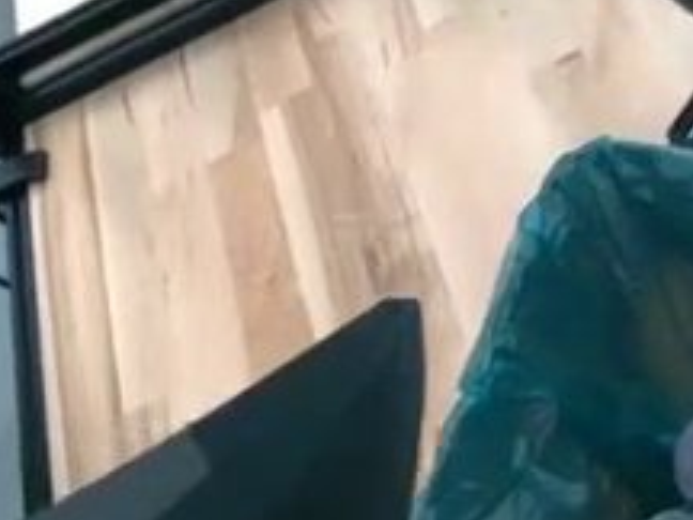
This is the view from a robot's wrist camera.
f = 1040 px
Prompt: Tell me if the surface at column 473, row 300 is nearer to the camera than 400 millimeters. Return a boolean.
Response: false

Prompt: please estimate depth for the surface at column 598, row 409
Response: around 385 millimeters

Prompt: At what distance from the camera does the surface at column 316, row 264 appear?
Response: around 679 millimeters

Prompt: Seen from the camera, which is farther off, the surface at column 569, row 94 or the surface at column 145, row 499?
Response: the surface at column 569, row 94

